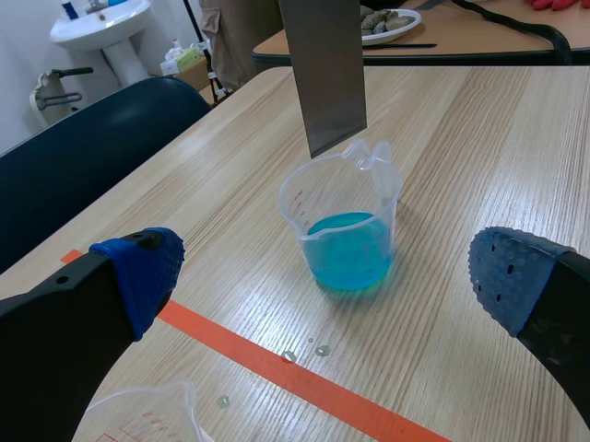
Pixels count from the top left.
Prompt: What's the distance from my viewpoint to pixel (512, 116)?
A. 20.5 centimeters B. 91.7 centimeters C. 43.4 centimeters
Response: C.

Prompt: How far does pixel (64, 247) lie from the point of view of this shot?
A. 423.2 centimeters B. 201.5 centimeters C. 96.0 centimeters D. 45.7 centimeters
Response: D.

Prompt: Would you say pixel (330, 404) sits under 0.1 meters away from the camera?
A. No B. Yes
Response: A.

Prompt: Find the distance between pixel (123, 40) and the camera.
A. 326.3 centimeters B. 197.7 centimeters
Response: B.

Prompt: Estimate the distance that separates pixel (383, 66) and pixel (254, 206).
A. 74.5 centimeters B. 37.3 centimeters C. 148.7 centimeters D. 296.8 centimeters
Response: B.

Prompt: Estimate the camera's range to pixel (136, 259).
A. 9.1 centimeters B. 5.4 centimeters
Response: A.

